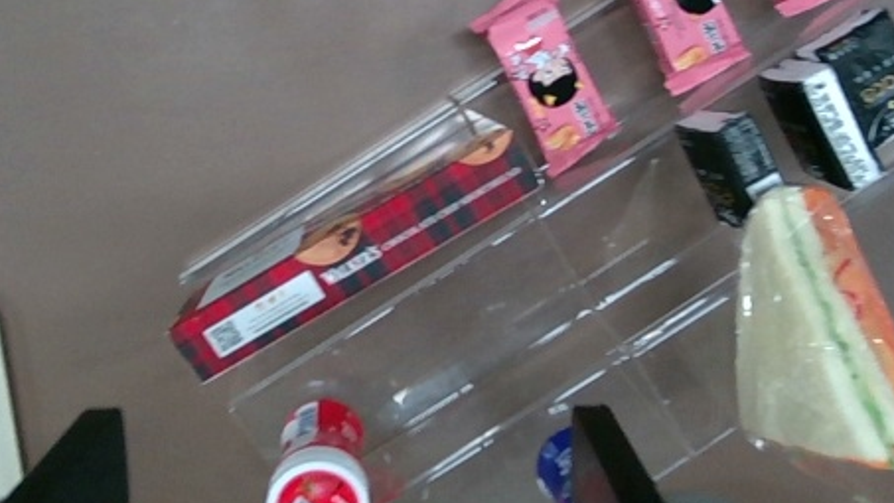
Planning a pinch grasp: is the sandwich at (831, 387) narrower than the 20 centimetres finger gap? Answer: yes
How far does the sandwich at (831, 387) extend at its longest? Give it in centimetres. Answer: approx. 13.1 centimetres
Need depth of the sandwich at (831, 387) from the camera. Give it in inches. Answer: approx. 13.7 inches
